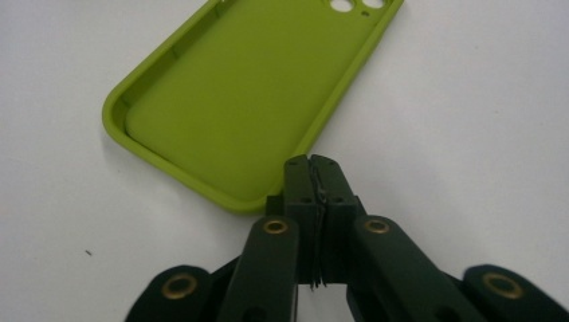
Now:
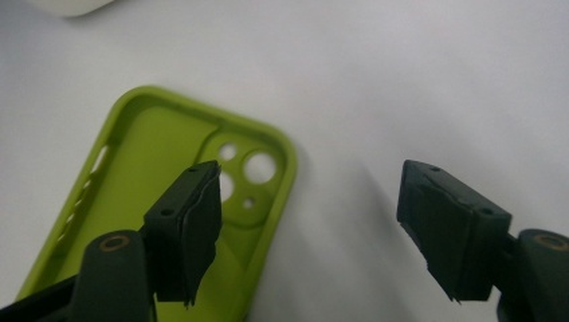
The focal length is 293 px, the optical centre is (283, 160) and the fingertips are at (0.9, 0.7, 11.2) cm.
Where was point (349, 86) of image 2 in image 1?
out of view
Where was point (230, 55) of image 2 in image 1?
out of view
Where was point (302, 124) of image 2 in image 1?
out of view
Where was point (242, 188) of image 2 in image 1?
[359, 6]
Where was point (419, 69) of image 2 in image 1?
out of view
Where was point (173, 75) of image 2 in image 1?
out of view
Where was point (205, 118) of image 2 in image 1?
out of view
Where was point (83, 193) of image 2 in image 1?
[220, 3]
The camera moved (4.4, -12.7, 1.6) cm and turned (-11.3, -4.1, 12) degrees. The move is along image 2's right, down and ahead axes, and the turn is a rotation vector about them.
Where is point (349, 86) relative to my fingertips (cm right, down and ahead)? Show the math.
In image 1: out of view, so can't triangulate
Depth by eye ≈ 12.7 cm
Right of the camera = (x - centre x) · depth / focal length = (349 - 283) · 12.7 / 293 = 2.9 cm
Down from the camera = (y - centre y) · depth / focal length = (86 - 160) · 12.7 / 293 = -3.2 cm
From the fingertips = (right, down, depth) - fingertips = (2.9, -3.2, 12.7) - (0.9, 0.7, 11.2) = (2.0, -3.9, 1.5) cm
Is that point where the fingertips would close? no
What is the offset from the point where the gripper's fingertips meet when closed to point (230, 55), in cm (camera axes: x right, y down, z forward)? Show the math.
In image 1: out of view, so can't triangulate
Depth by eye ≈ 13.3 cm
Right of the camera = (x - centre x) · depth / focal length = (230 - 283) · 13.3 / 293 = -2.4 cm
Down from the camera = (y - centre y) · depth / focal length = (55 - 160) · 13.3 / 293 = -4.8 cm
From the fingertips = (right, down, depth) - fingertips = (-2.4, -4.8, 13.3) - (0.9, 0.7, 11.2) = (-3.3, -5.5, 2.1) cm
Is that point where the fingertips would close? no
